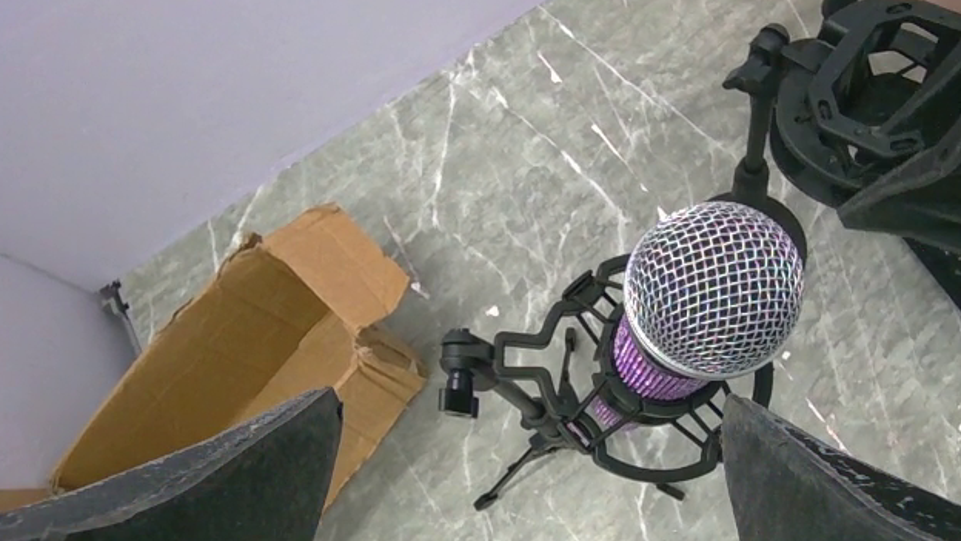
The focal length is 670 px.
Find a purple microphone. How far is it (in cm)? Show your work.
Pixel: (713, 270)
Edge pixels: (624, 289), (797, 318)
Size in pixels = √((797 - 624)² + (318 - 289)²) = 175 px
Actual size ≈ 4.8 cm
Distance = focal length × actual size / size in pixels = 670 × 4.8 / 175 = 18.4 cm
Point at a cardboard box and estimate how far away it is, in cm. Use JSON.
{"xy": [273, 336], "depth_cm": 60.3}
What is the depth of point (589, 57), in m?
0.674
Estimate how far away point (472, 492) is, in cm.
57.1
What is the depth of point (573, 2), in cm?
69.8
